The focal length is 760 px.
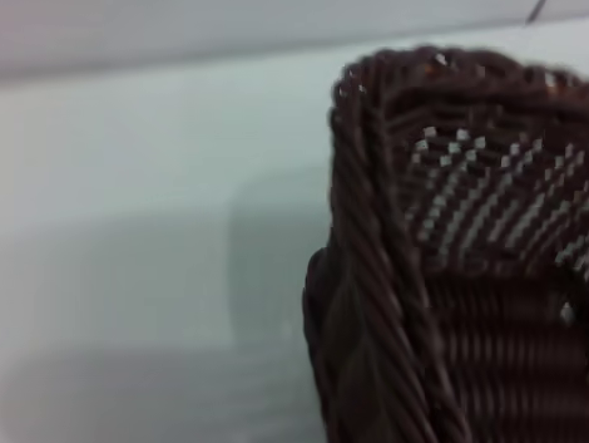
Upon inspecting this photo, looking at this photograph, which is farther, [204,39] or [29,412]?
[204,39]

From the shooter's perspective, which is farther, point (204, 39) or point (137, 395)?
point (204, 39)

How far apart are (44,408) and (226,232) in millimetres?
113

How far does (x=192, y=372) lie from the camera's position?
0.322 meters

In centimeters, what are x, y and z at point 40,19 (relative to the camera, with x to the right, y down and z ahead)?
(-12.6, -10.0, 37.6)

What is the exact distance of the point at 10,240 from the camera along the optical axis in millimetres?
339

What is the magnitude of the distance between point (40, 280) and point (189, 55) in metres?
0.154

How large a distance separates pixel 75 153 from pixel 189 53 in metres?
0.091

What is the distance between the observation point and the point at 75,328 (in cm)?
32.3

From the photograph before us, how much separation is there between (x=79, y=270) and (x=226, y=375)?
0.081m

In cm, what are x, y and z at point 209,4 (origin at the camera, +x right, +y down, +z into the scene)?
(-4.4, -11.3, 40.0)

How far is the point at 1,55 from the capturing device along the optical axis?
0.386 m

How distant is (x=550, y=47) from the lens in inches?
18.54

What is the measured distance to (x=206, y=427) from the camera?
0.310 metres

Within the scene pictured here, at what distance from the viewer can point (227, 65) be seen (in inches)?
16.41

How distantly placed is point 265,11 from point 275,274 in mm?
152

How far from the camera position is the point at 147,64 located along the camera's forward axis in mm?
408

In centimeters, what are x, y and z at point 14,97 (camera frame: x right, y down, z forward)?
(-14.1, -6.3, 38.1)

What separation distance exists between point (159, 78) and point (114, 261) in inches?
4.44

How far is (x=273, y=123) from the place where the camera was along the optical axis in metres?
0.401
